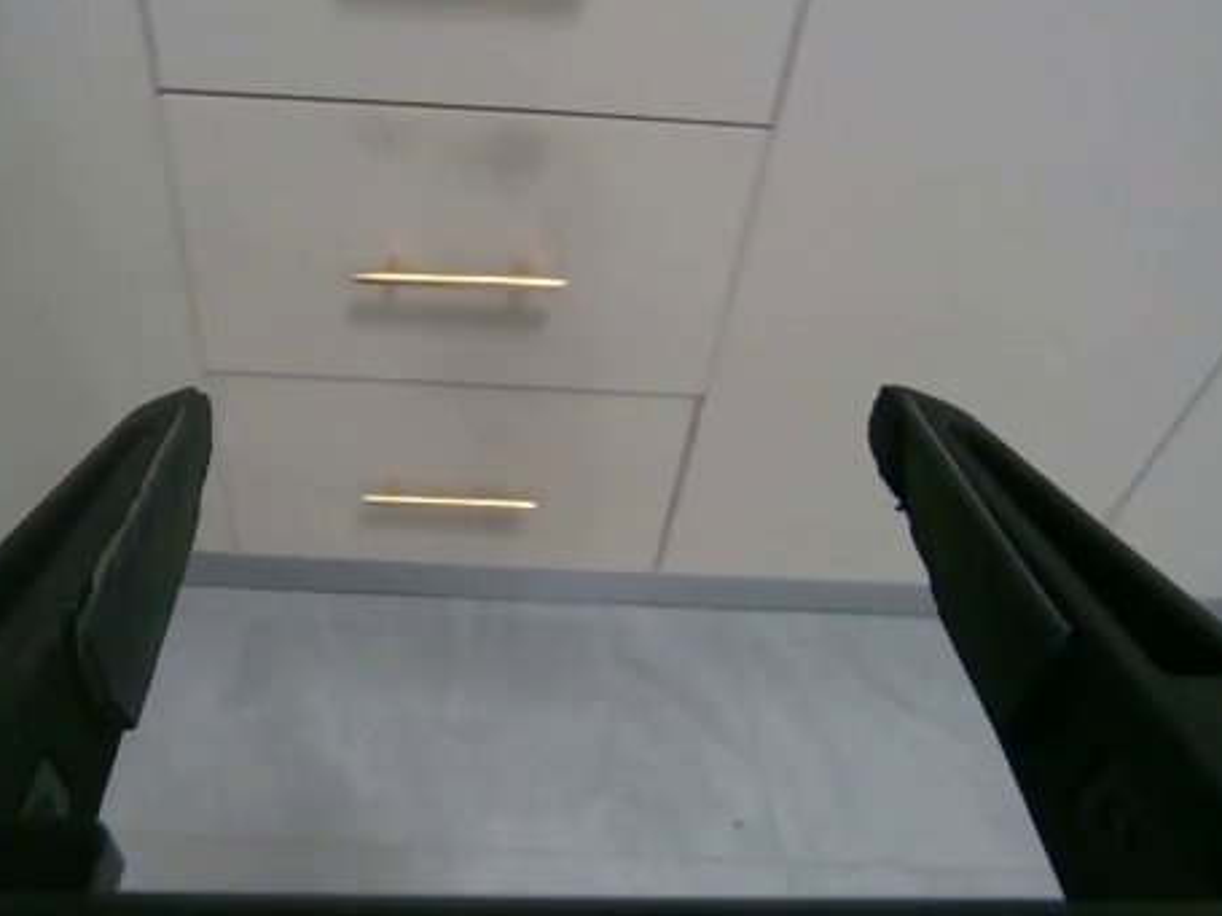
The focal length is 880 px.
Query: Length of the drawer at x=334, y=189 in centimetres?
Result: 37.9
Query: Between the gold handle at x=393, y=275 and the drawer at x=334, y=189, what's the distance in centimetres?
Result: 7.0
